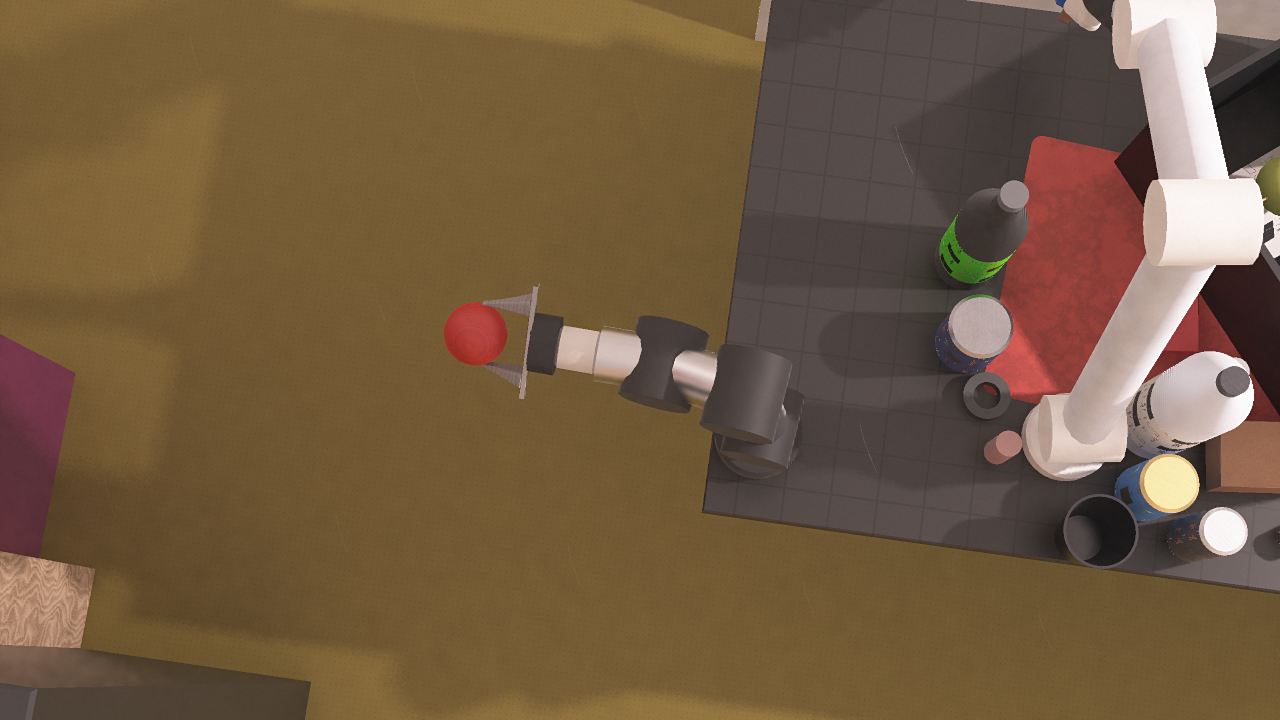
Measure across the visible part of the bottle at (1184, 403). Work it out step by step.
Physical size: about 8.8 cm
Edges: (1169, 368), (1201, 442)
Apparent size = sqrt((1201 - 1169)^2 + (442 - 368)^2) = 81 px
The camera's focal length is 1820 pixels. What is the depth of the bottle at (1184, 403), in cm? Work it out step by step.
Depth = focal length * physical size / apparent size = 1820 * 8.8 / 81 = 197.7 cm
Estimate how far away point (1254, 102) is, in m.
2.21
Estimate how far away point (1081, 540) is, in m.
2.12
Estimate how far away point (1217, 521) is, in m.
1.99
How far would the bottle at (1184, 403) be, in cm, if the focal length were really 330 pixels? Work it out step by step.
Depth = focal length * physical size / apparent size = 330 * 8.8 / 81 = 35.9 cm
